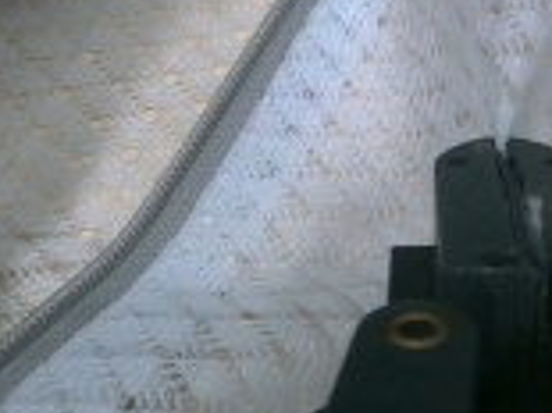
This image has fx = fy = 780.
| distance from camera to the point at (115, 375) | 9.6 cm. |
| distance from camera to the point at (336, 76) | 11.9 cm. |
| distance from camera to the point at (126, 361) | 9.7 cm. |
